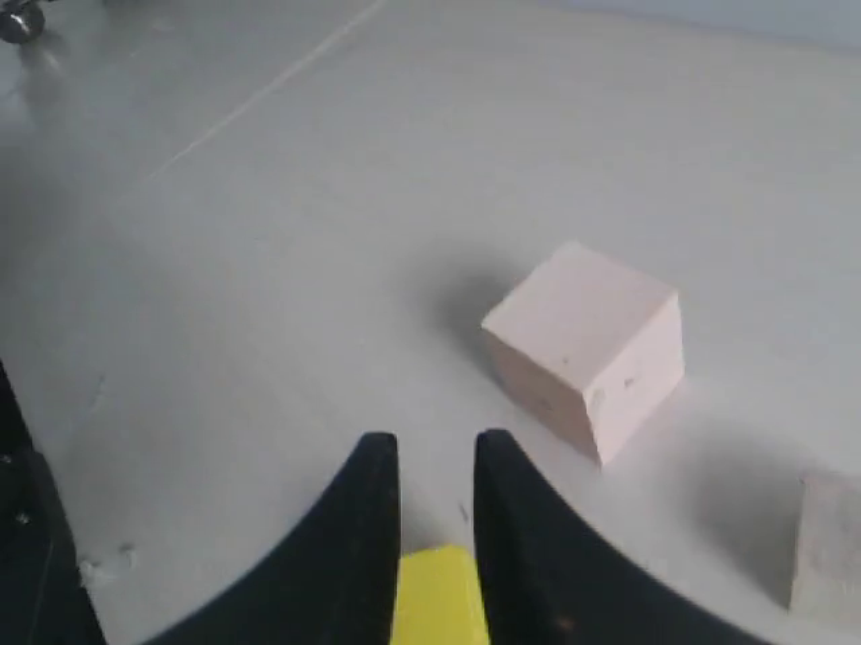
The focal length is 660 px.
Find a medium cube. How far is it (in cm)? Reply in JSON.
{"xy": [826, 543], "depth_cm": 29.7}
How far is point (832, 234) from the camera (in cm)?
45.8
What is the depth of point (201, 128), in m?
0.904
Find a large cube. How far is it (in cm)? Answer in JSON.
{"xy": [584, 346], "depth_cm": 36.6}
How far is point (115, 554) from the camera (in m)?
0.482
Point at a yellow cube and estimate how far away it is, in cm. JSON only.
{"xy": [435, 598], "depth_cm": 32.5}
